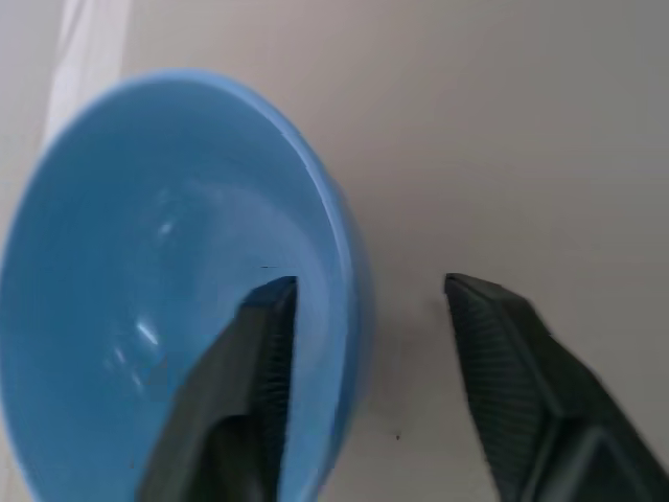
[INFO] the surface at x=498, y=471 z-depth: 7.7 cm
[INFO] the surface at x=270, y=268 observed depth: 14.4 cm
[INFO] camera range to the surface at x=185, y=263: 16.0 cm
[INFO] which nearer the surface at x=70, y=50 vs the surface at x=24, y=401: the surface at x=24, y=401
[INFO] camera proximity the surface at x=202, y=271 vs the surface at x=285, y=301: the surface at x=285, y=301
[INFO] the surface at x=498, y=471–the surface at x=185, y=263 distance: 12.7 cm
